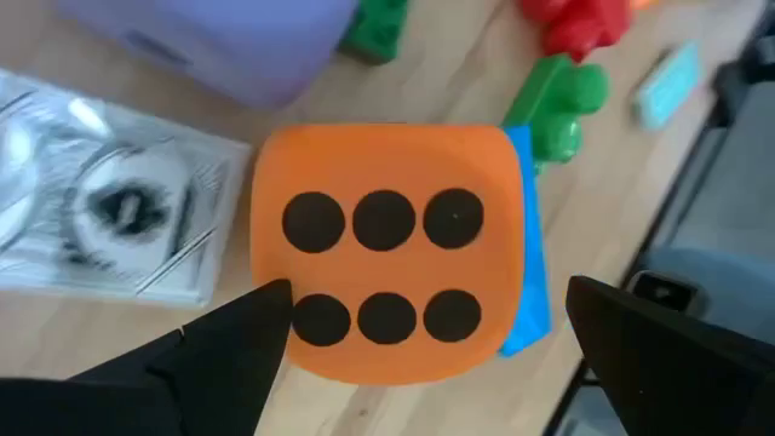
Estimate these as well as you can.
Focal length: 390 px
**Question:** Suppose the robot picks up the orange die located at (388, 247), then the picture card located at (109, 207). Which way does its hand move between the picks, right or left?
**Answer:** Left

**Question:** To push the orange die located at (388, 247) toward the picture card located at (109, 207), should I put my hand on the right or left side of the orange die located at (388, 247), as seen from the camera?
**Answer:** Right

